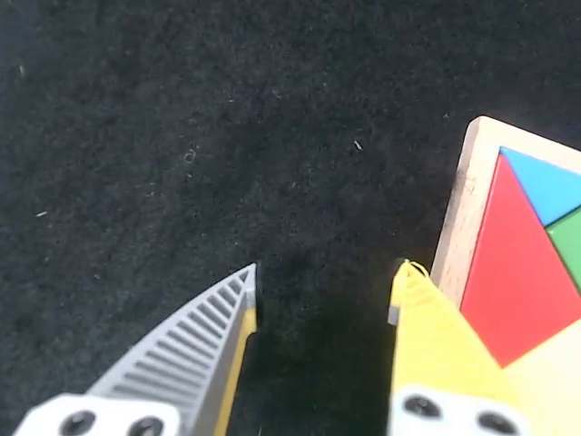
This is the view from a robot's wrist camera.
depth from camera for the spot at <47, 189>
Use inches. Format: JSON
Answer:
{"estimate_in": 5.7}
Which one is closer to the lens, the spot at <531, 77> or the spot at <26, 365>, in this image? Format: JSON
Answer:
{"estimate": "spot at <26, 365>"}
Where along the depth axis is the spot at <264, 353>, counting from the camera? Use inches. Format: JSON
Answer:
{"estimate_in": 5.8}
